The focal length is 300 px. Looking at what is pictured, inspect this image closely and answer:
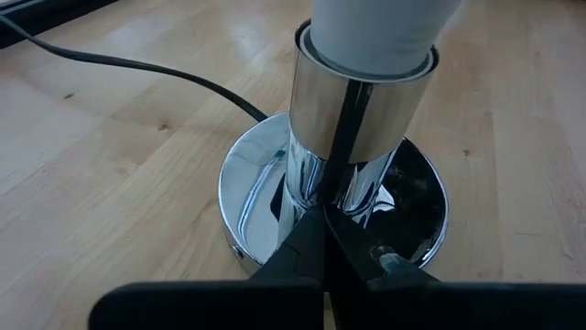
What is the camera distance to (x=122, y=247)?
14.9 cm

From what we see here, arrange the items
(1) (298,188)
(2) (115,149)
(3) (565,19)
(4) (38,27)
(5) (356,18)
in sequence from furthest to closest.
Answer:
(3) (565,19), (4) (38,27), (2) (115,149), (1) (298,188), (5) (356,18)

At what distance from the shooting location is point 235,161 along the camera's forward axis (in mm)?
159

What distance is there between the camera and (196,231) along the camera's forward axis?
0.514 ft

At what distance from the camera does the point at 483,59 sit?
0.891 ft

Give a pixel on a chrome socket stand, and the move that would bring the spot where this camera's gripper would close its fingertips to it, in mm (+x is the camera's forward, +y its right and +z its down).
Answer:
(334, 197), offset (0, 4, -8)

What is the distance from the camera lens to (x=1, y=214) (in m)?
0.16

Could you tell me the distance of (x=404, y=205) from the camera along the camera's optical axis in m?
0.14

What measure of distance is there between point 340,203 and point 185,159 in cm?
11.5

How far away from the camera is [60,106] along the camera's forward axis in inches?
8.34

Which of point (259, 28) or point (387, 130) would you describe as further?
point (259, 28)

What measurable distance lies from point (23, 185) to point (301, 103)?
17.9cm

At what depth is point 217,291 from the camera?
0.116 feet

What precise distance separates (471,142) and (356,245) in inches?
6.74

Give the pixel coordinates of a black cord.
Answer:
(137, 65)

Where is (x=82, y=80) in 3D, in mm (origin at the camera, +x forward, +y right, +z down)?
(231, -167, -69)

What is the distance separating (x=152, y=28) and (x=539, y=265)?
1.138 ft

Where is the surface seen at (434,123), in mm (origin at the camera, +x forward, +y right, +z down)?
(217, 102, -33)

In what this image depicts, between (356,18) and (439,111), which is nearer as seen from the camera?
(356,18)
